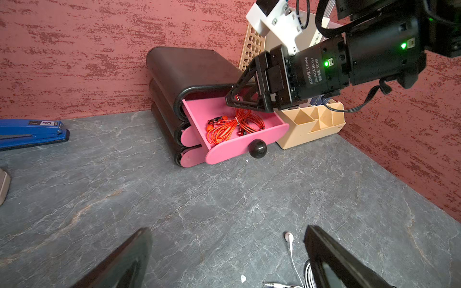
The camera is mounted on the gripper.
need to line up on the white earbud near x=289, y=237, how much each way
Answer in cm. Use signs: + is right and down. 11.2, 19.4
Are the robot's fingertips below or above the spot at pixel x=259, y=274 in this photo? above
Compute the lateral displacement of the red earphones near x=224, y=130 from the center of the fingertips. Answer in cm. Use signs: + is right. -0.7
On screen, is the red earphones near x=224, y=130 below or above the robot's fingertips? above
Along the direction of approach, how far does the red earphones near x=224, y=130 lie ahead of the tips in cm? 19.5
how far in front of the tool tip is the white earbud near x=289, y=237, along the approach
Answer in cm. 13.1
